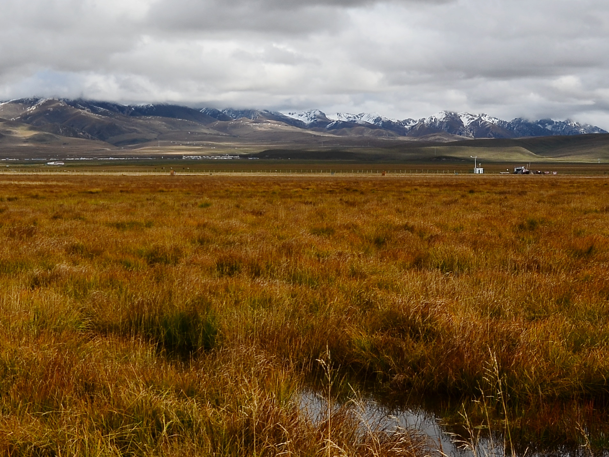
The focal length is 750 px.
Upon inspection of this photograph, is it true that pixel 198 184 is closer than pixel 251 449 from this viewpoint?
No

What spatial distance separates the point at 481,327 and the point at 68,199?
37.4m

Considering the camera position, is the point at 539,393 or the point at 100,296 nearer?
the point at 539,393

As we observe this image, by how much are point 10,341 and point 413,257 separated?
1200cm

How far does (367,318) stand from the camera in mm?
12545

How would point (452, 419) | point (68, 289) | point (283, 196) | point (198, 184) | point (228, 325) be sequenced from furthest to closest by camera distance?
point (198, 184)
point (283, 196)
point (68, 289)
point (228, 325)
point (452, 419)

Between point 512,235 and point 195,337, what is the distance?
1605 centimetres

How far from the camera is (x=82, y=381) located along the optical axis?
8.13 metres

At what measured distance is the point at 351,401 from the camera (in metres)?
9.35

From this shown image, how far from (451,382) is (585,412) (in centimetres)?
151

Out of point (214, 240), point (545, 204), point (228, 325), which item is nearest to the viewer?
point (228, 325)

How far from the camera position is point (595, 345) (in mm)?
11915

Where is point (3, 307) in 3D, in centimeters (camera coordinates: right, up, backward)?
(-478, -129, -1132)

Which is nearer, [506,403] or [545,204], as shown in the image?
[506,403]

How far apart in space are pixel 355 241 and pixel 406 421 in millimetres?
13606

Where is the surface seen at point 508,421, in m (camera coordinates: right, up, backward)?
(2.12, -2.10, -9.23)

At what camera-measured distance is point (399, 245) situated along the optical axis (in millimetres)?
21758

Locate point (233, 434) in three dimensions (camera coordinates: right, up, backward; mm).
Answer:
(-713, -1902, -7168)

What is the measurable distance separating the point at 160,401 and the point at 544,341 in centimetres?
615

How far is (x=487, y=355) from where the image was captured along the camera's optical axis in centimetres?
1067

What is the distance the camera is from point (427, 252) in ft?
65.9

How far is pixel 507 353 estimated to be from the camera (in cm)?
1083

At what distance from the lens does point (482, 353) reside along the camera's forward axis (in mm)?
10819
